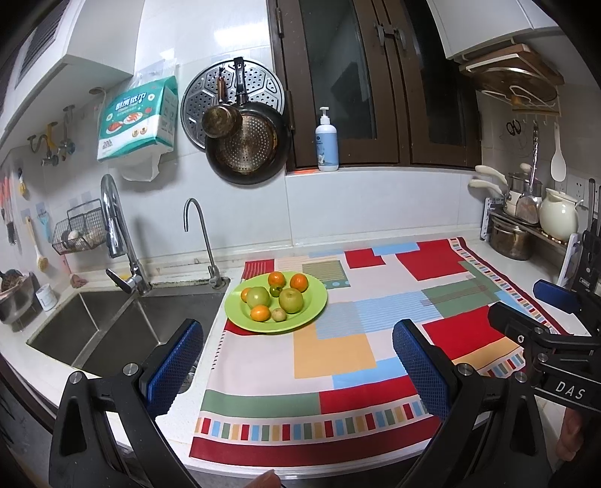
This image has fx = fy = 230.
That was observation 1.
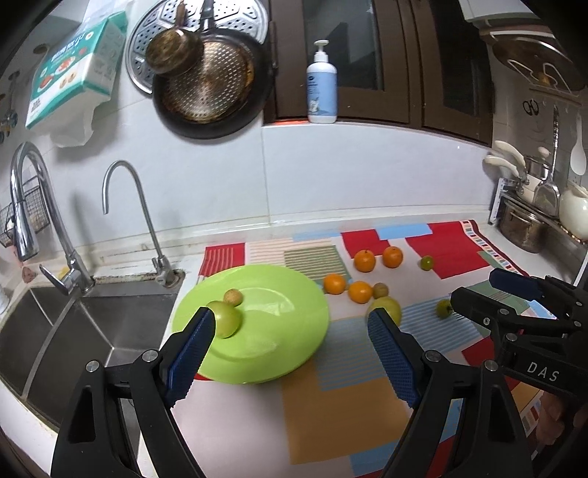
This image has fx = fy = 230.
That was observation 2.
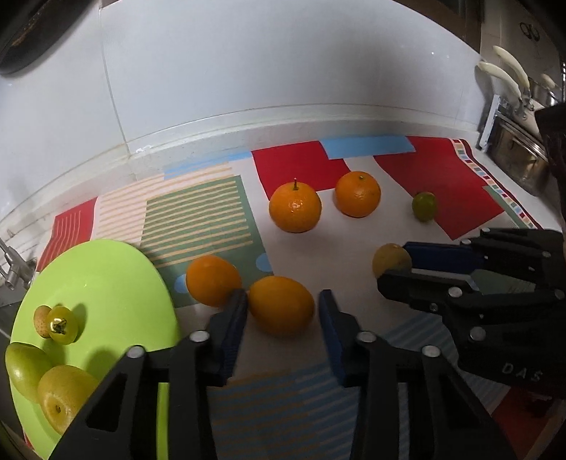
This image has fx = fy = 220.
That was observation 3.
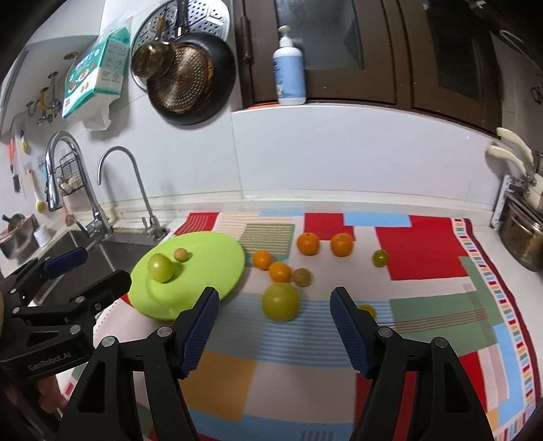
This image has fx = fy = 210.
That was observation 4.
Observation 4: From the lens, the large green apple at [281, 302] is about 0.236 meters away.
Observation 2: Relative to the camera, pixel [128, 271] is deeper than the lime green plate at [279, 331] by 0.147 meters.
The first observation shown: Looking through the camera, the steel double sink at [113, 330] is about 0.449 meters away.
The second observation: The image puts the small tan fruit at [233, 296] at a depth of 0.319 meters.
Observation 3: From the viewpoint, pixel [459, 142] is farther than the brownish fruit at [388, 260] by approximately 0.195 meters.
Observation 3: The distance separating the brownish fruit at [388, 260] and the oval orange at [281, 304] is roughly 0.067 meters.
